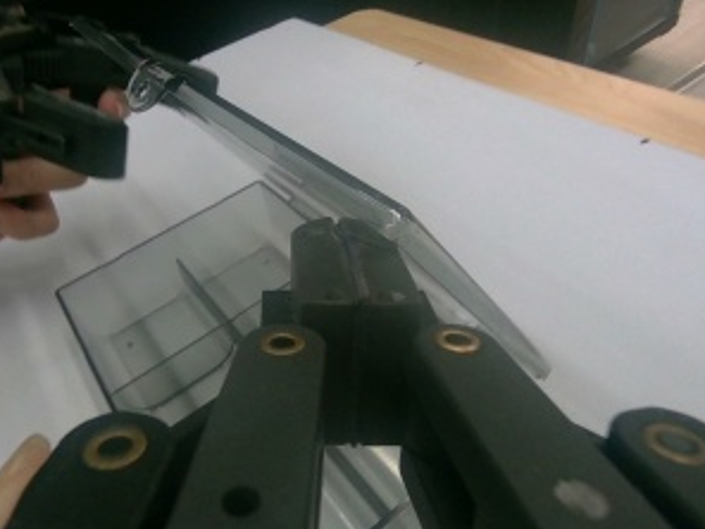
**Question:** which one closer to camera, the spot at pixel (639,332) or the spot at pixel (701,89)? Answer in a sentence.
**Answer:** Of the spot at pixel (639,332) and the spot at pixel (701,89), the lower depth value goes to the spot at pixel (639,332).

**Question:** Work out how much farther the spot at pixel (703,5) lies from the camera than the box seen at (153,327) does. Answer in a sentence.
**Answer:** The distance from the camera to the spot at pixel (703,5) minus the distance to the box seen at (153,327) comes out to 186.8 centimetres.

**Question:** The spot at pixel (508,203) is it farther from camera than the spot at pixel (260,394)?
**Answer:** yes

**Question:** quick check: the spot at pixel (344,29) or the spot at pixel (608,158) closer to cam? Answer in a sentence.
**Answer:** Of the spot at pixel (344,29) and the spot at pixel (608,158), the lower depth value goes to the spot at pixel (608,158).

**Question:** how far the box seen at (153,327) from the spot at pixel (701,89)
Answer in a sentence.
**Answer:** The direct distance between the box seen at (153,327) and the spot at pixel (701,89) works out to 195.1 centimetres.

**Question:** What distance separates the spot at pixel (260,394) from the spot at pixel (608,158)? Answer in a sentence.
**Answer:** The direct distance between the spot at pixel (260,394) and the spot at pixel (608,158) works out to 34.0 centimetres.

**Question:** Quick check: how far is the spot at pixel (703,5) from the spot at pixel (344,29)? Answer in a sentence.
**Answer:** The distance separating the spot at pixel (703,5) and the spot at pixel (344,29) is roughly 218.5 centimetres.

